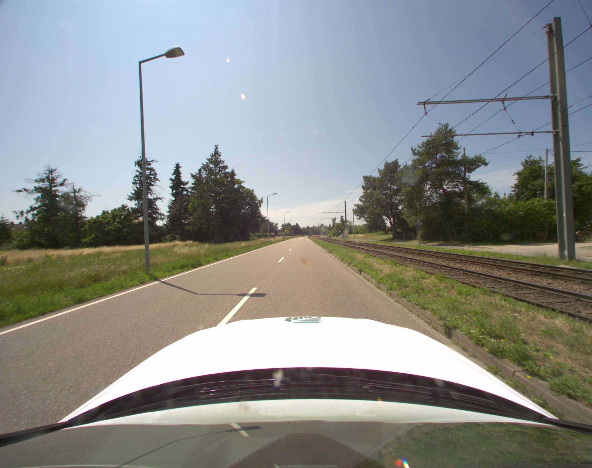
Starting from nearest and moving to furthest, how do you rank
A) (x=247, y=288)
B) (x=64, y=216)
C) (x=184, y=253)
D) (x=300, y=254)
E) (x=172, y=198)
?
(x=247, y=288), (x=184, y=253), (x=300, y=254), (x=64, y=216), (x=172, y=198)

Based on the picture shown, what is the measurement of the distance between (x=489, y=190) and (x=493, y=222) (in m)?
5.73

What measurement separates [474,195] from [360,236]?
46.5 metres

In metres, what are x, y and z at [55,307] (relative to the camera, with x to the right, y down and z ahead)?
(-5.23, 1.57, 4.73)

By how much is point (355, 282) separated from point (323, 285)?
3.49 feet

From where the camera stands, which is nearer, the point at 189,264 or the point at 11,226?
the point at 189,264

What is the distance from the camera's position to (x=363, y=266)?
8425 millimetres

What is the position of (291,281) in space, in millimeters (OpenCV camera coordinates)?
(-293, 1531, 7108)

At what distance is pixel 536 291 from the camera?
588 centimetres

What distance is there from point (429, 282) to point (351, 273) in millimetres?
2912

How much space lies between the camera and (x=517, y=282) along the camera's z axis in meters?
6.67

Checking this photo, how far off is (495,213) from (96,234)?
219 feet

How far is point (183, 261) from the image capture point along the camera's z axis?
422 inches

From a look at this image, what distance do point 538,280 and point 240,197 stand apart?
60.4 m

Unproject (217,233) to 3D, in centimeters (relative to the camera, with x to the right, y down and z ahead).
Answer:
(-1868, 9, 5019)

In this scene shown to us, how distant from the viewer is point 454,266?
1024 centimetres

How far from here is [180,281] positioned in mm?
7374

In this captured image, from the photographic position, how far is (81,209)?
50.2m

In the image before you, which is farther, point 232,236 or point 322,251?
point 232,236

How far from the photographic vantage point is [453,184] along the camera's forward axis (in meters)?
29.6

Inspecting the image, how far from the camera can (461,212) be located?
88.8 ft

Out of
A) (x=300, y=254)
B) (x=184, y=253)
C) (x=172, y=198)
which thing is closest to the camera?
(x=184, y=253)
